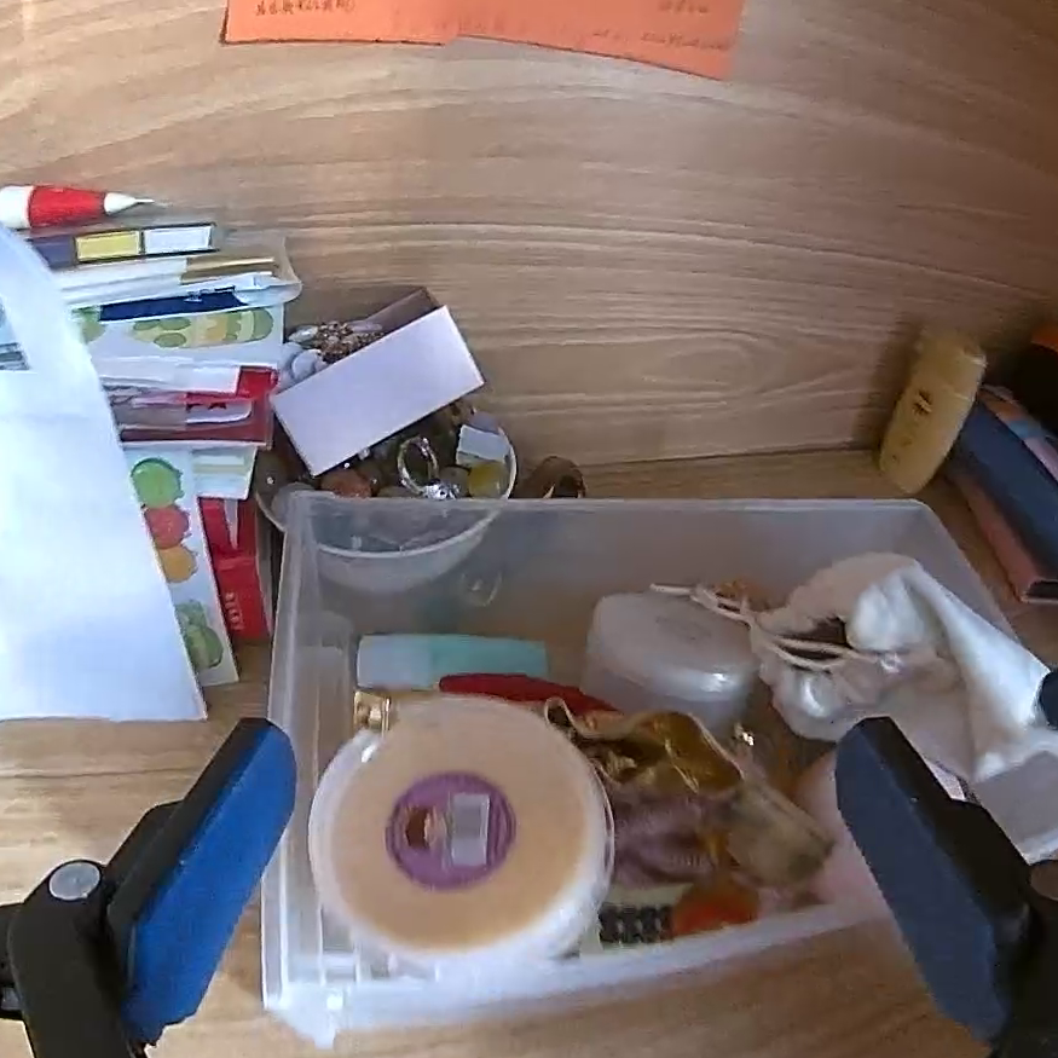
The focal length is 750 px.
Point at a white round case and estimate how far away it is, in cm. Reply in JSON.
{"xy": [670, 652], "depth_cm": 24.8}
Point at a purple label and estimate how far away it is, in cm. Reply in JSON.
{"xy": [461, 827], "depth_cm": 15.0}
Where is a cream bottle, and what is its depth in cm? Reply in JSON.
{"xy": [930, 410], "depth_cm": 39.5}
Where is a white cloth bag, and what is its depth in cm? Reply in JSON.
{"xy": [882, 640], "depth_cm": 20.4}
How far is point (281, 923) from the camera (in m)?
0.14
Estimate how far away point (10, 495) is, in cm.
16.3
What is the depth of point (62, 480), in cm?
16.5
